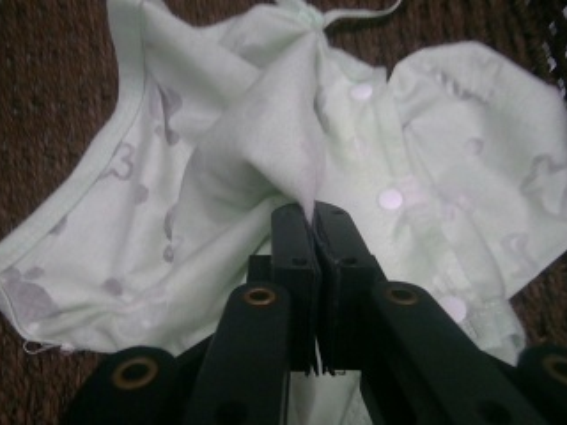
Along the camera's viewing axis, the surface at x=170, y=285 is 12.8 cm out.
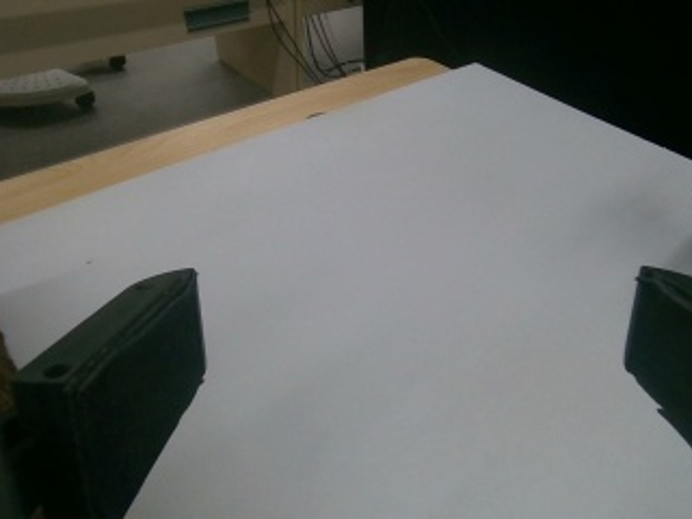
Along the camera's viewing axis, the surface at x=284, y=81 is 177.8 cm out.
